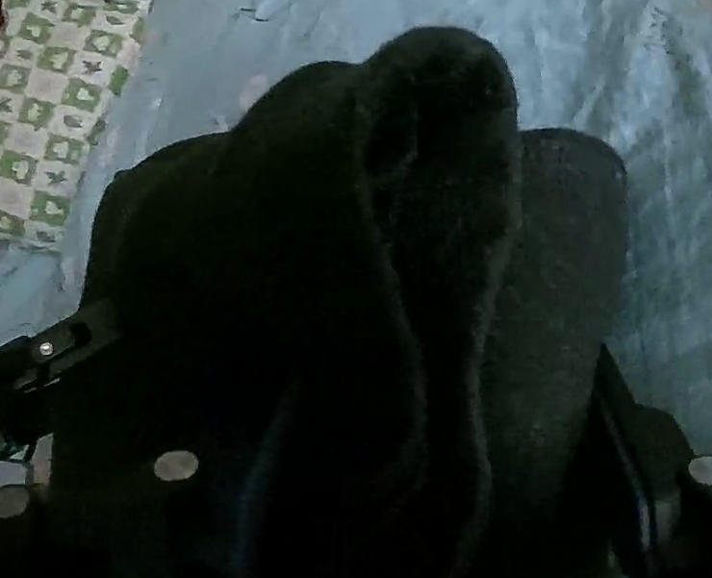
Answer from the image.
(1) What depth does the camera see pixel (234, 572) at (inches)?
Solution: 2.8 inches
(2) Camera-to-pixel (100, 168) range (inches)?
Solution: 22.4 inches
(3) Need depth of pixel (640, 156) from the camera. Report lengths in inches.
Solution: 4.7 inches
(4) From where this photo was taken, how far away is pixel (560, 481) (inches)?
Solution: 3.6 inches
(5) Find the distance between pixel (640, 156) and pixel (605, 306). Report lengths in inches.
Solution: 1.6 inches
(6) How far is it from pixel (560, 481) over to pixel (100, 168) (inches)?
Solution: 23.1 inches
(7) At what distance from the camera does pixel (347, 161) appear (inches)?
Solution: 3.5 inches
